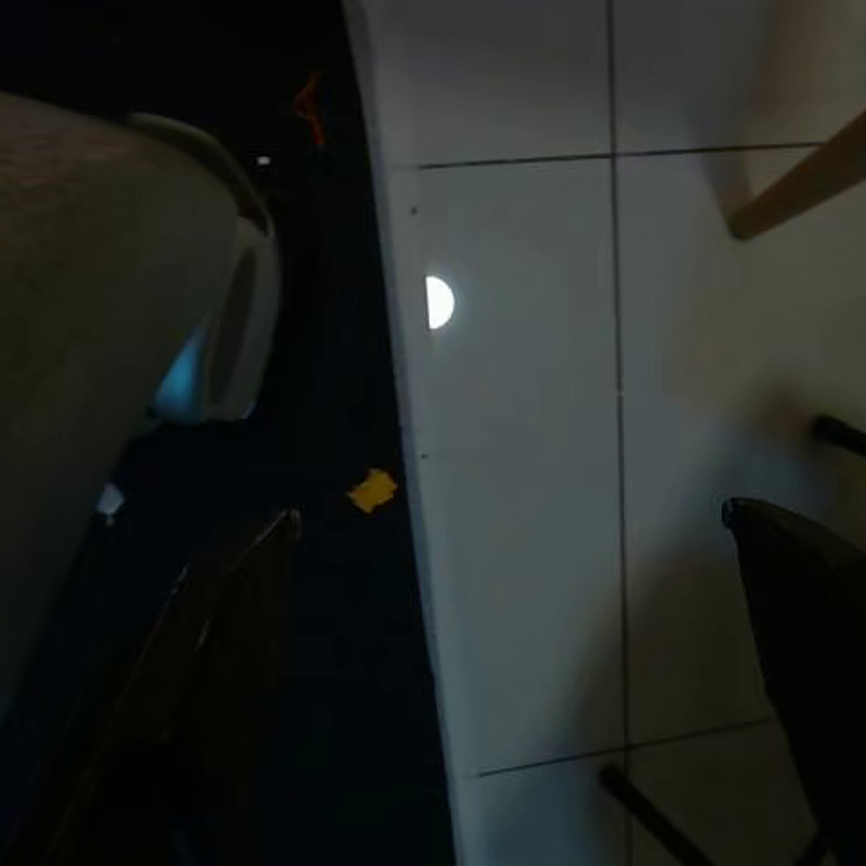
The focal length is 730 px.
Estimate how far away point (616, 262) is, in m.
0.64
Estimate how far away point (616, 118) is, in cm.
61.7
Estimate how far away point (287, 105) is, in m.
0.57
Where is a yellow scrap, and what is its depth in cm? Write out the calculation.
Pixel: (370, 489)
Opposite edges: (358, 507), (390, 475)
Size in the image = sqrt((390 - 358)^2 + (507 - 475)^2) = 45 px
Actual size ≈ 3.9 cm
Depth = focal length * actual size / size in the image = 730 * 3.9 / 45 = 63.3 cm
